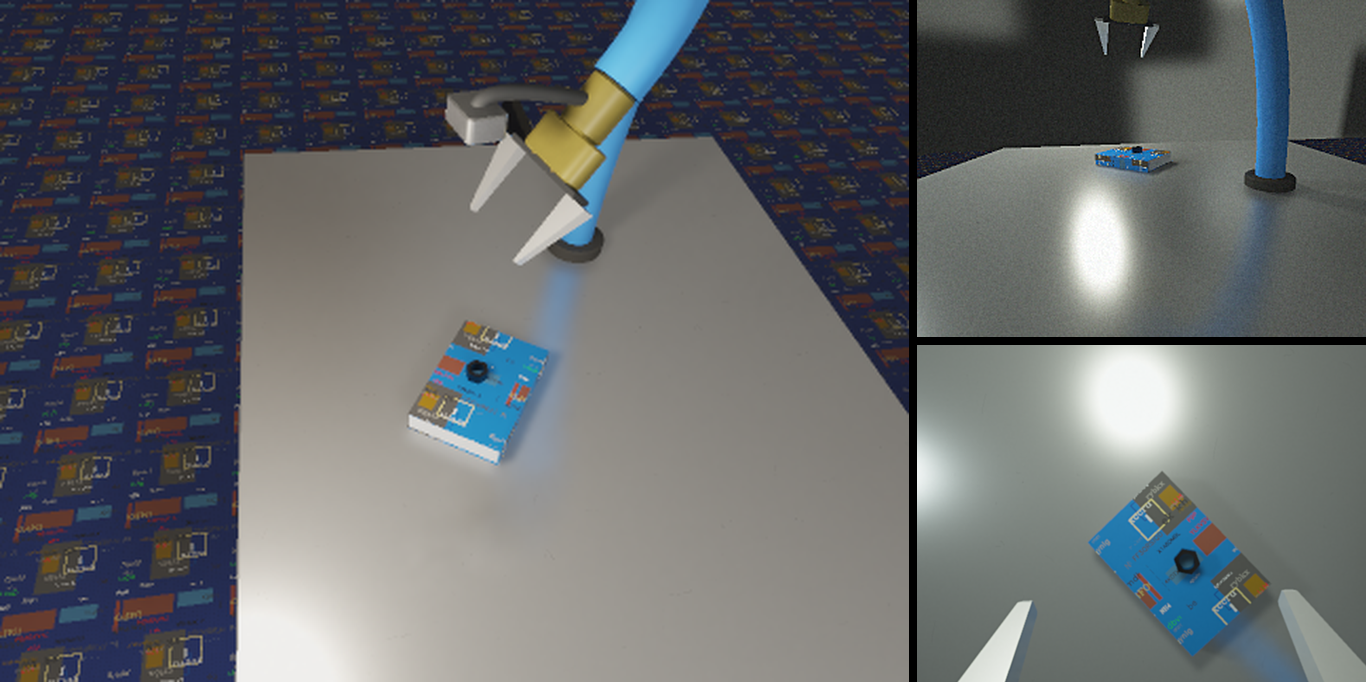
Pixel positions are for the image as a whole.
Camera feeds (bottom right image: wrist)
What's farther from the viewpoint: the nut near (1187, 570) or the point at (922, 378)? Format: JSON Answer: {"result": "point at (922, 378)"}
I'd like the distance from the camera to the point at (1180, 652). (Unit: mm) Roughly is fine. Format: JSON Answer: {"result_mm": 388}
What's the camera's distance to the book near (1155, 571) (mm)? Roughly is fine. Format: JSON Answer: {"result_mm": 365}
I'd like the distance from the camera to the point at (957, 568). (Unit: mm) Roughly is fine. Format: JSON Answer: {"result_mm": 420}
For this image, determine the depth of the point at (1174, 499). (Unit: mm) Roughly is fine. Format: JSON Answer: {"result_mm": 364}
